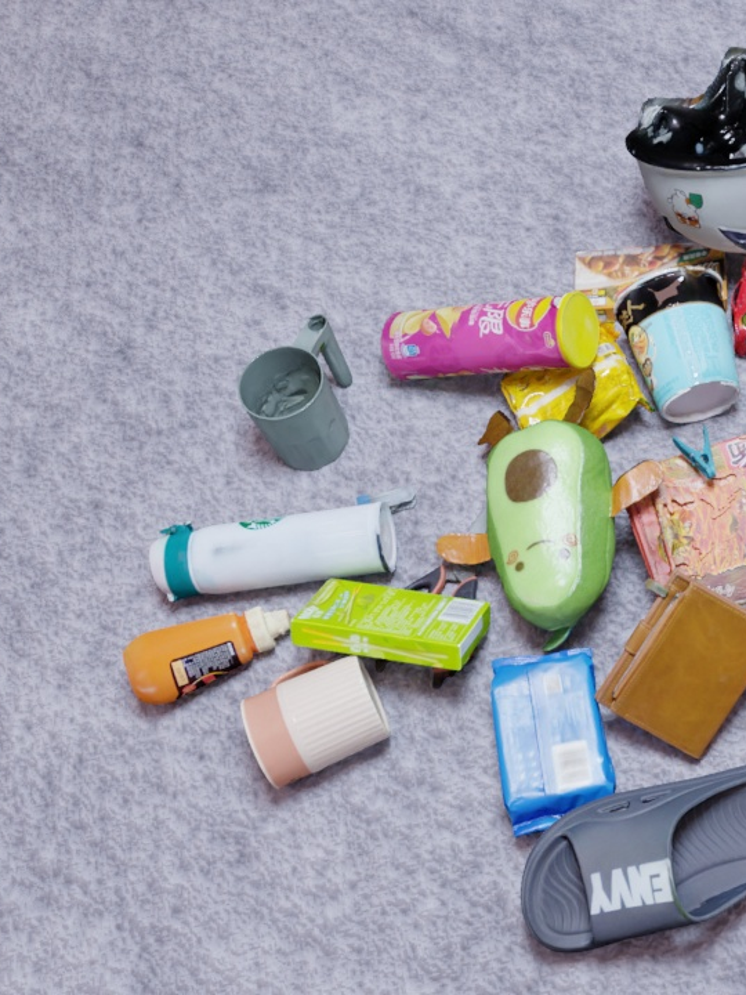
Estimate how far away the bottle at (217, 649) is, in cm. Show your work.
Opposite edges: (125, 668), (289, 629)
Real size across the view ≈ 15.4 cm
Size in pixels = √((289 − 125)² + (668 − 629)²) = 169 px
Focal length ≈ 1270 px
Distance = focal length × real size ÷ size in pixels = 1270 × 15.4 ÷ 169 = 115.7 cm
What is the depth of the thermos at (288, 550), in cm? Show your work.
Opposite edges: (149, 564), (396, 533)
Real size across the view ≈ 23.3 cm
Size in pixels = √((396 − 149)² + (564 − 533)²) = 249 px
Distance = focal length × real size ÷ size in pixels = 1270 × 23.3 ÷ 249 = 118.8 cm
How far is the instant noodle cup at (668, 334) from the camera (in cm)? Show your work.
Opposite edges: (676, 266), (676, 424)
Real size across the view ≈ 15.0 cm
Size in pixels = 424 − 266 = 158 px
Distance = focal length × real size ÷ size in pixels = 1270 × 15.0 ÷ 158 = 120.6 cm
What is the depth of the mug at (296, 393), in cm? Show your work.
Opposite edges: (265, 351), (338, 458)
Real size across the view ≈ 12.7 cm
Size in pixels = √((338 − 265)² + (458 − 351)²) = 130 px
Distance = focal length × real size ÷ size in pixels = 1270 × 12.7 ÷ 130 = 124.1 cm
